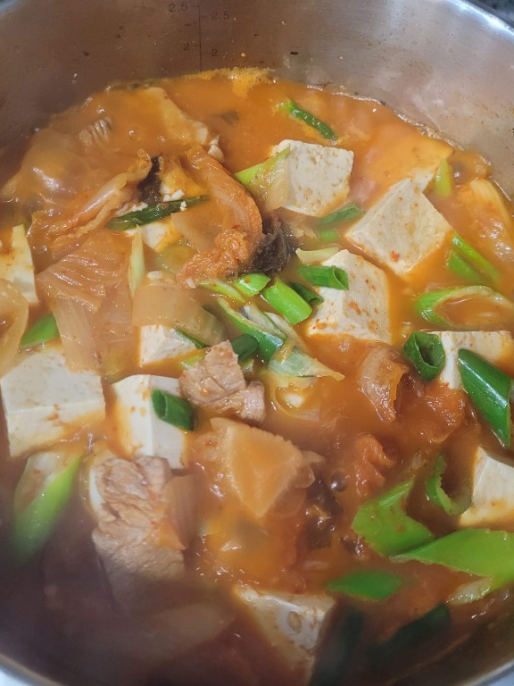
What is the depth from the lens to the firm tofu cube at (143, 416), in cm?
19.8
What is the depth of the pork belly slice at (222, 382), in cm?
19.4
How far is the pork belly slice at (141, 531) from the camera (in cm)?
18.0
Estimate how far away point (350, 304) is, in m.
0.202
